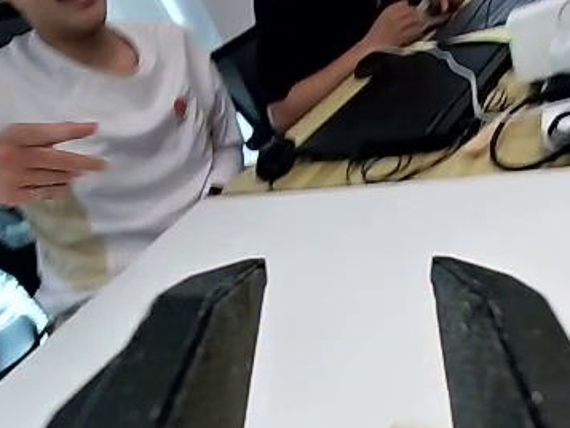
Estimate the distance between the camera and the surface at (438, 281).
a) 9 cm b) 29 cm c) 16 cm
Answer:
a) 9 cm
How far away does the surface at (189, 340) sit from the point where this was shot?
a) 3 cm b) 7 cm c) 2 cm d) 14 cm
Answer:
b) 7 cm
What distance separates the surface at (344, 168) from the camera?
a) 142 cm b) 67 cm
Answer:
b) 67 cm
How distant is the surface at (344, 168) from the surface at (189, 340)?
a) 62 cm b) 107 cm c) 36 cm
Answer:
a) 62 cm
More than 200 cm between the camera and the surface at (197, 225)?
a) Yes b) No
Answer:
b) No
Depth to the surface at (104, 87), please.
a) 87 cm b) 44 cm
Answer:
a) 87 cm
